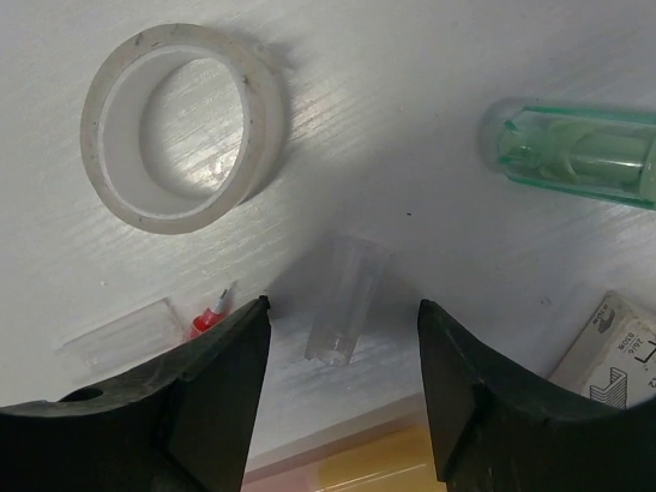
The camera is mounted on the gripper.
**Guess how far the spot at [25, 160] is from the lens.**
That's 14.8 cm.

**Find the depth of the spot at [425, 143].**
Roughly 13.2 cm.

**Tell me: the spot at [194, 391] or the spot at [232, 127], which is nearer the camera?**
Pretty sure it's the spot at [194, 391].

